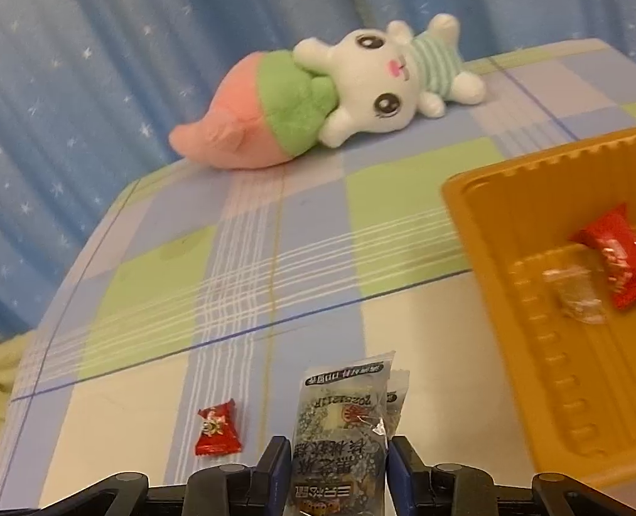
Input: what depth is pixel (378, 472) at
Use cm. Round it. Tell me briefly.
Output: Close to 12cm.
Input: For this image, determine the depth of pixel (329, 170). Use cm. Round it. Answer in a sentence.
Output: That's 50cm.
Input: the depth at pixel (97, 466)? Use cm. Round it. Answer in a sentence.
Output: Pixel (97, 466) sits about 32cm away.
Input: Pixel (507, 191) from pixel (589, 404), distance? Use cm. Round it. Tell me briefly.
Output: 14cm
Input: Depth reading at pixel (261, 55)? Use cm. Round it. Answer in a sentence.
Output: It's roughly 52cm from the lens.
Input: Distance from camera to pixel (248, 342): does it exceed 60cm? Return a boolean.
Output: false
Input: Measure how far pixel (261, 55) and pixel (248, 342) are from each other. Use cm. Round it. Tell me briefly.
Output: Around 35cm, point to point.
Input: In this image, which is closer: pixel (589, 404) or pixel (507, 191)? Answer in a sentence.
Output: It looks like pixel (589, 404) is nearer.
